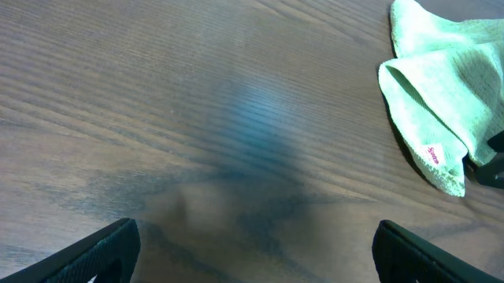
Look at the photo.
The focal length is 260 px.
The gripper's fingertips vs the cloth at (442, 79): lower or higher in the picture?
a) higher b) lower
b
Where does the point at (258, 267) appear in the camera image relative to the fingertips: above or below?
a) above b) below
b
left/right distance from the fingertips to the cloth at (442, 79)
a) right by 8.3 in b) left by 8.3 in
a
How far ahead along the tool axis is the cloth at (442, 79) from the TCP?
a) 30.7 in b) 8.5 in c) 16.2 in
b
